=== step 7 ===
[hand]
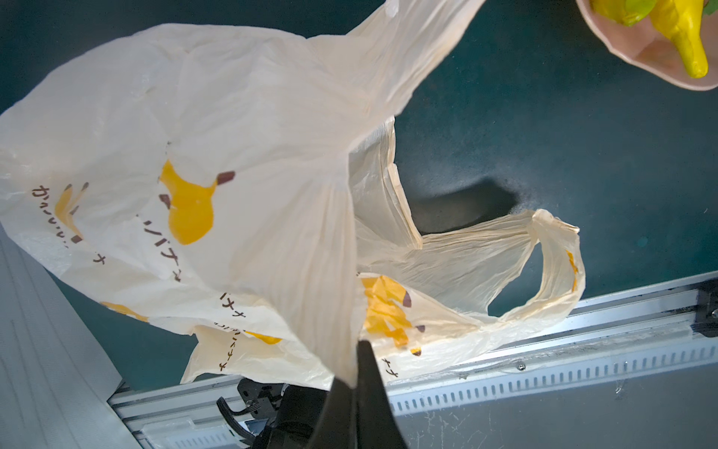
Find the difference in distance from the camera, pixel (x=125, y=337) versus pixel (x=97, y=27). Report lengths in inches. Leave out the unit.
4.7
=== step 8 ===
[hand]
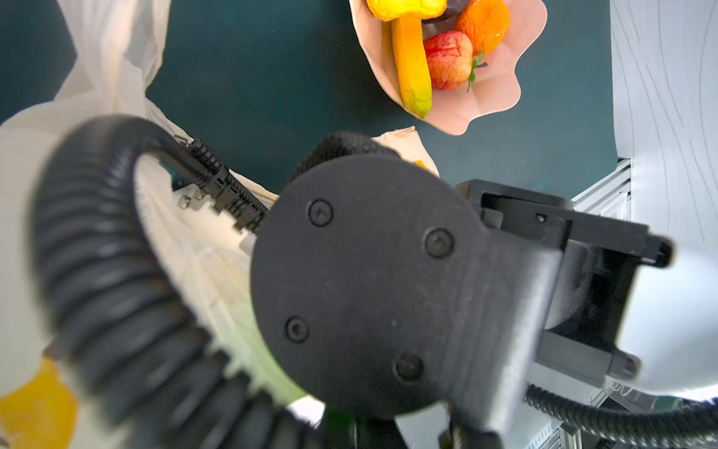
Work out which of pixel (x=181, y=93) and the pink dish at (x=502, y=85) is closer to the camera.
pixel (x=181, y=93)
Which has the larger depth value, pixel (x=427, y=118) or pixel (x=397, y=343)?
pixel (x=427, y=118)
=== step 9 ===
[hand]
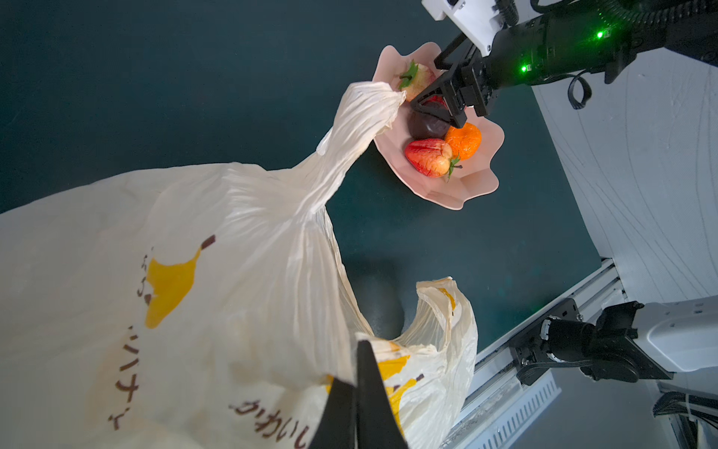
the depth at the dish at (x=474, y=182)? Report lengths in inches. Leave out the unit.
15.4
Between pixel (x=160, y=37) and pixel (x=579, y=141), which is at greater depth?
pixel (x=579, y=141)
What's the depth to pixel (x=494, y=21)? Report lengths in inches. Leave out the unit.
10.2
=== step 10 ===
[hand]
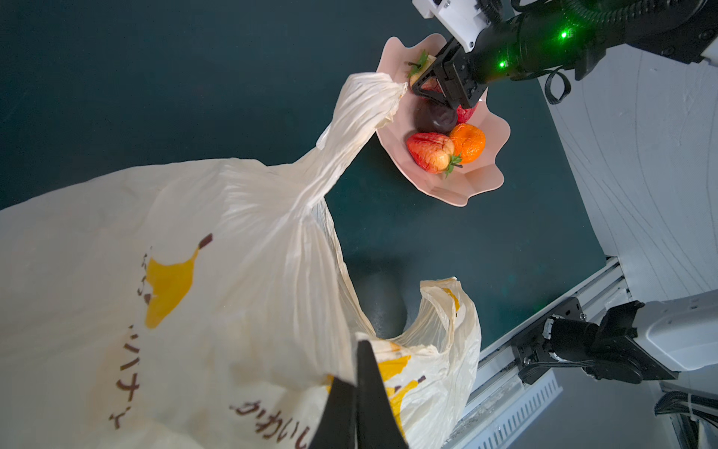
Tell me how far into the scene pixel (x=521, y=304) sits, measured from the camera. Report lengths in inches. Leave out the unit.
17.3
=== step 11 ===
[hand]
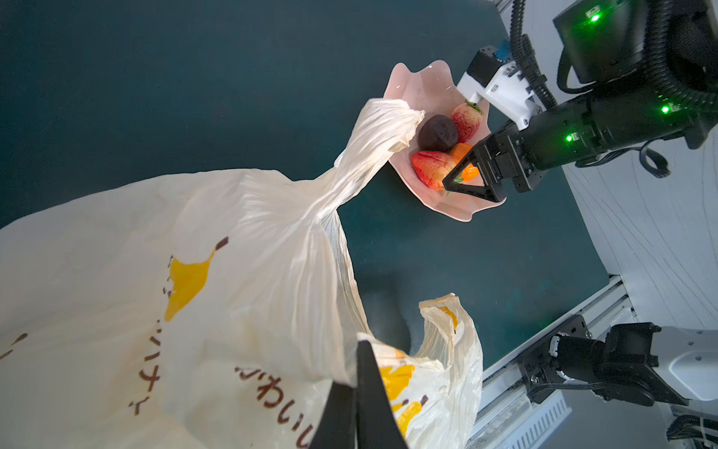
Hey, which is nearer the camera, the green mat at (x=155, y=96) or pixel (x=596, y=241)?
green mat at (x=155, y=96)
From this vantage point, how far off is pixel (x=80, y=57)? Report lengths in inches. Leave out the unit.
10.6
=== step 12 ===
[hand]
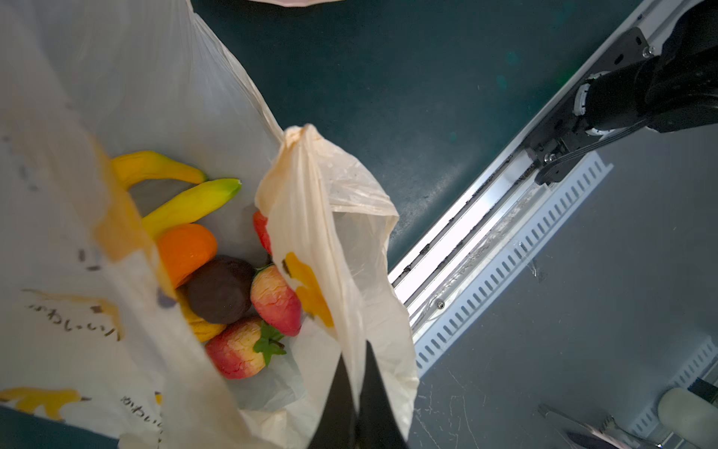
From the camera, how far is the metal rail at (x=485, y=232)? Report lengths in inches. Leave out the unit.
12.5
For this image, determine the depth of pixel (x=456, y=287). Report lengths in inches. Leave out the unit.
12.6
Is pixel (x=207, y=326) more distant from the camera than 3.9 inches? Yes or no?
Yes
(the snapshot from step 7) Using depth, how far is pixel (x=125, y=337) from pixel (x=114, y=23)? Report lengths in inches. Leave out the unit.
14.4
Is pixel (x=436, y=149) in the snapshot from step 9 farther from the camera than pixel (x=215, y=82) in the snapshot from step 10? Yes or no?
Yes
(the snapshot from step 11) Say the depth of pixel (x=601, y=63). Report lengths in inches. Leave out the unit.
7.8
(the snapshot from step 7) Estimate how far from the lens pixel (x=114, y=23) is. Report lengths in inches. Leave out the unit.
9.3
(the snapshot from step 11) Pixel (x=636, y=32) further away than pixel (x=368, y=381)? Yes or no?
Yes
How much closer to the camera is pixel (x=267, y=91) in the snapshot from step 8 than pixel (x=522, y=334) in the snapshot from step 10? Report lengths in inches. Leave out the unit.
6.6
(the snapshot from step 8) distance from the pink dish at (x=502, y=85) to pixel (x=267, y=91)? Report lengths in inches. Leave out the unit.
10.6
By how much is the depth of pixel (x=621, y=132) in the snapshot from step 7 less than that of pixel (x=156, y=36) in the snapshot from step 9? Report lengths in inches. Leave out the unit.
2.2
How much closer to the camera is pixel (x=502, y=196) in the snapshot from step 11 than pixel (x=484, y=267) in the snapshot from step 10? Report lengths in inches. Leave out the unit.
5.2
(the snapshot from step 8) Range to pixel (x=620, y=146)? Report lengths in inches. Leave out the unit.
21.0
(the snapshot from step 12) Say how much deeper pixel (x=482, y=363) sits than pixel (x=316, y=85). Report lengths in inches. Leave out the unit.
2.9
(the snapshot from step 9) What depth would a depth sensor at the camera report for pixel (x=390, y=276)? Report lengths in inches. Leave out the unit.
13.9
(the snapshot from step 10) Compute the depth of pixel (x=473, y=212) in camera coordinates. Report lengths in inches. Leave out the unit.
16.9
